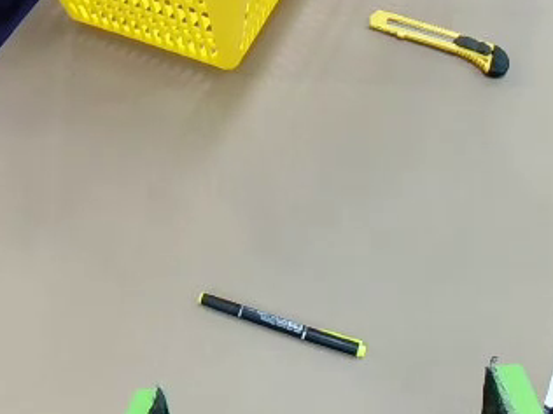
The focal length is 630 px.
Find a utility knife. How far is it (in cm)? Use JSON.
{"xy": [436, 41], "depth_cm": 60.1}
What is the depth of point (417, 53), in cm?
60.3
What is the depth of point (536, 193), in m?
0.54
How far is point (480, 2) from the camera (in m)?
0.64
